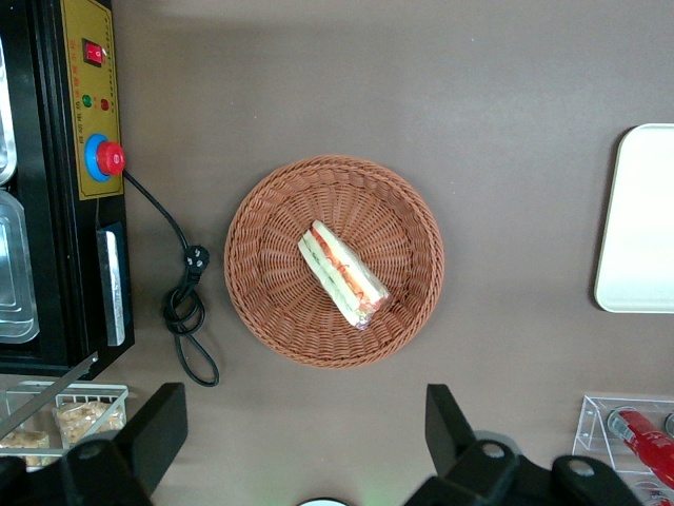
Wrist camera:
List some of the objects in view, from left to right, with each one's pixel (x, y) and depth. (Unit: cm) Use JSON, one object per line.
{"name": "packaged bread", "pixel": [18, 439], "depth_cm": 62.7}
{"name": "clear plastic container", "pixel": [19, 324], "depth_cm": 50.8}
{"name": "black machine", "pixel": [64, 283], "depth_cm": 46.9}
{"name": "packaged bread", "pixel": [74, 420], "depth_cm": 62.8}
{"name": "round wicker basket", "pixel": [272, 289], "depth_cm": 59.6}
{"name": "wrapped sandwich", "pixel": [352, 287], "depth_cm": 49.0}
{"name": "clear plastic bin", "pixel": [593, 439], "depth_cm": 65.7}
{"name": "white tray", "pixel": [635, 274], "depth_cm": 58.8}
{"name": "red soda bottle", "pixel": [650, 444], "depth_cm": 57.3}

